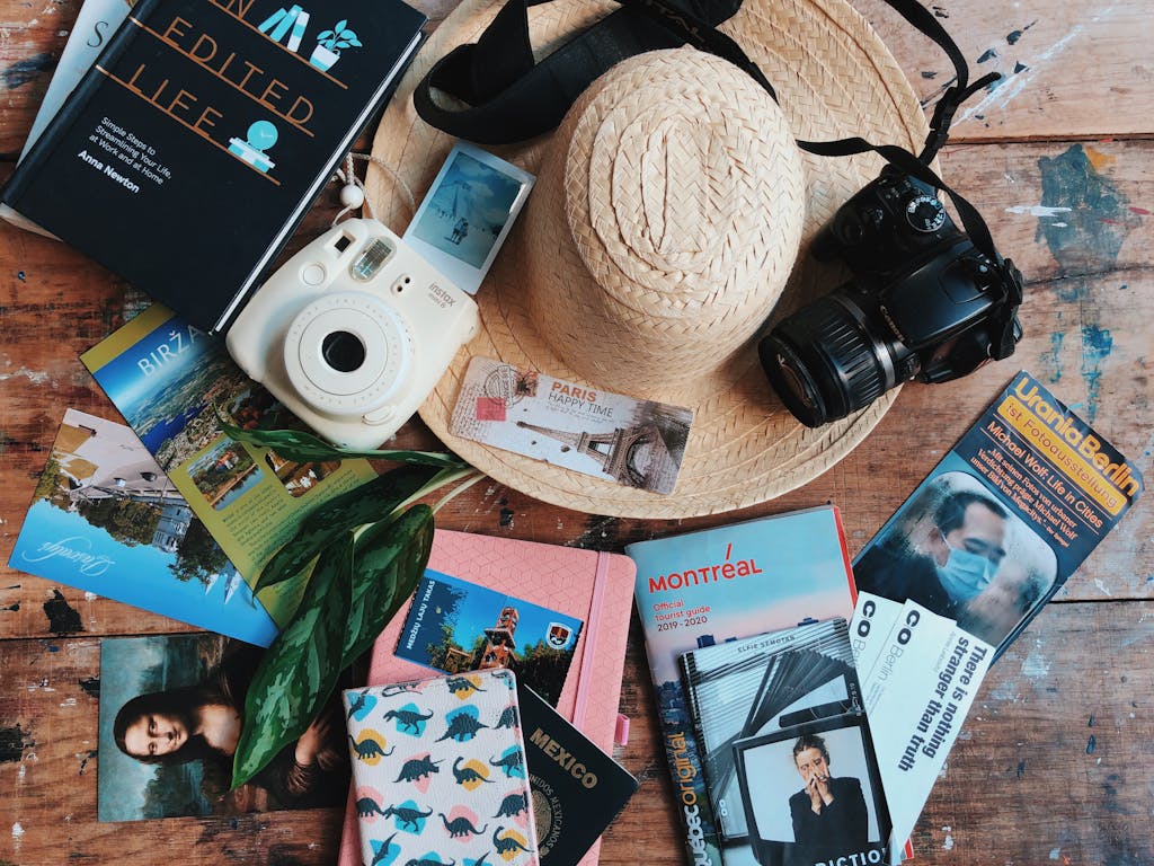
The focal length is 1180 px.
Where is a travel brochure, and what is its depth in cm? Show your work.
Position in the image: (198, 450)
Edge pixels: (125, 326), (295, 603)
Size in pixels = √((295 - 125)² + (603 - 326)²) = 325 px
Actual size ≈ 18.2 cm
Depth = focal length × actual size / size in pixels = 1180 × 18.2 / 325 = 66.1 cm
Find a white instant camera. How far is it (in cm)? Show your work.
Position in the image: (353, 333)
Edge pixels: (247, 372), (464, 293)
Size in pixels = √((464 - 247)² + (372 - 293)²) = 231 px
Actual size ≈ 11.7 cm
Depth = focal length × actual size / size in pixels = 1180 × 11.7 / 231 = 59.8 cm
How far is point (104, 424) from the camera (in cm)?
66.1
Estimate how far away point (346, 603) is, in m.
0.627
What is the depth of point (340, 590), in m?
0.629
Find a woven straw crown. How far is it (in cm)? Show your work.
Position in the image: (663, 222)
Edge pixels: (611, 388), (715, 59)
Size in pixels = √((715 - 611)² + (388 - 59)²) = 345 px
Actual size ≈ 15.7 cm
Depth = focal length × actual size / size in pixels = 1180 × 15.7 / 345 = 53.7 cm
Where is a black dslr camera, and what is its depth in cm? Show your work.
Position in the image: (893, 305)
Edge pixels: (781, 397), (970, 240)
Size in pixels = √((970 - 781)² + (397 - 240)²) = 246 px
Actual size ≈ 12.1 cm
Depth = focal length × actual size / size in pixels = 1180 × 12.1 / 246 = 58.0 cm
